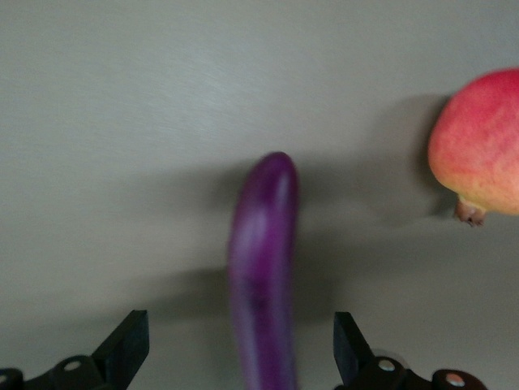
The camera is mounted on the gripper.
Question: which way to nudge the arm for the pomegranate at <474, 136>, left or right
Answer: For alignment with the pomegranate at <474, 136>, the direction of travel is right.

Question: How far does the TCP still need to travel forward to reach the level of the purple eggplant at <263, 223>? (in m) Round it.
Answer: Along the gripper's pointing direction, the purple eggplant at <263, 223> lies ahead of the fingertips by 0.02 m.

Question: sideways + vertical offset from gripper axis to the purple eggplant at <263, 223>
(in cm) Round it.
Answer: The alignment correction needed for the purple eggplant at <263, 223> in the gripper frame is 1 cm to the right and 5 cm up.

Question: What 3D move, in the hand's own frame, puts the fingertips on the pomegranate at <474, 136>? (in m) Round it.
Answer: In the end effector's frame, the offset from the fingertips to the pomegranate at <474, 136> is 0.13 m to the right, 0.10 m up and 0.01 m forward.

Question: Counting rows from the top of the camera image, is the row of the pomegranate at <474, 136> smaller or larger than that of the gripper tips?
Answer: The row number is smaller for the pomegranate at <474, 136>.

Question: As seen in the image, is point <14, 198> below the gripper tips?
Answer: No.

